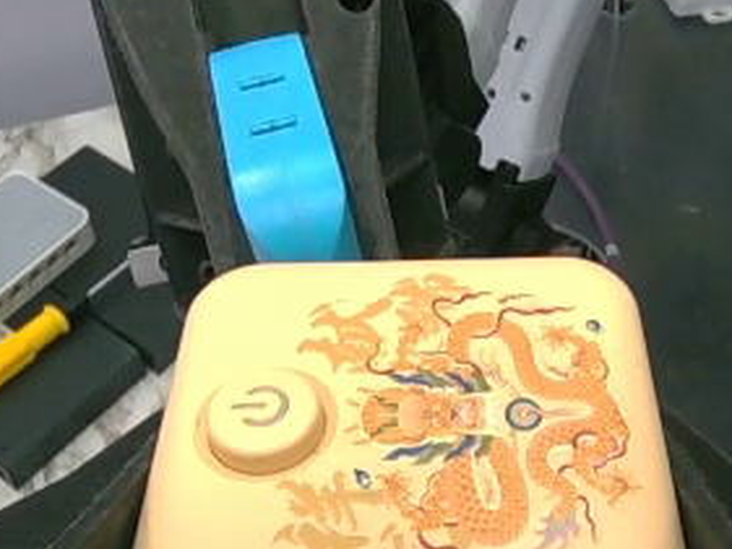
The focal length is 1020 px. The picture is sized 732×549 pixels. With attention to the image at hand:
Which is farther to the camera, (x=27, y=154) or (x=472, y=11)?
(x=27, y=154)

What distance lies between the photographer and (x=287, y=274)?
131mm

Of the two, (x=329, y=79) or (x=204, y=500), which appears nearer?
(x=204, y=500)

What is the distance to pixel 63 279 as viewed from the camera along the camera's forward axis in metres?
0.648

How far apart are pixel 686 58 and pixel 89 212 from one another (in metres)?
0.491

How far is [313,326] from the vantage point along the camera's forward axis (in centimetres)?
12.3

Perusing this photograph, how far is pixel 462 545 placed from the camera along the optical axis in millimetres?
99

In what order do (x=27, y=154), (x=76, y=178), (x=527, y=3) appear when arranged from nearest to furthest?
(x=527, y=3)
(x=76, y=178)
(x=27, y=154)

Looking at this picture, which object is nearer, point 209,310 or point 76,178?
point 209,310

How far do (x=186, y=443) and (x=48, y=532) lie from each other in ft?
0.062

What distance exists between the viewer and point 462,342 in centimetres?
11.9

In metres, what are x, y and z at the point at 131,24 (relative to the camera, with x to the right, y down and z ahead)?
(-0.047, -0.051, 0.215)

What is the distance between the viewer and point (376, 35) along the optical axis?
0.214 meters

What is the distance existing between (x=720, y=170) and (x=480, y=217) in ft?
0.974

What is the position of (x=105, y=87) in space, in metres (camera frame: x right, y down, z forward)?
(-0.200, -0.145, 0.817)

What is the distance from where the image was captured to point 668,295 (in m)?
0.678

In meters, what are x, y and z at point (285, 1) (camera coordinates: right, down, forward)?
(-0.017, -0.058, 0.219)

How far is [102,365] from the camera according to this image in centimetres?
61.6

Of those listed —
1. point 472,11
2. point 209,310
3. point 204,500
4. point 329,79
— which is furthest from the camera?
point 472,11

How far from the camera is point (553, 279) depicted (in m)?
0.126

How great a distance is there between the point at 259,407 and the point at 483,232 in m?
0.448

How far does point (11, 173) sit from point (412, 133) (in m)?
0.520

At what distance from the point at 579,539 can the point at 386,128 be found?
130mm
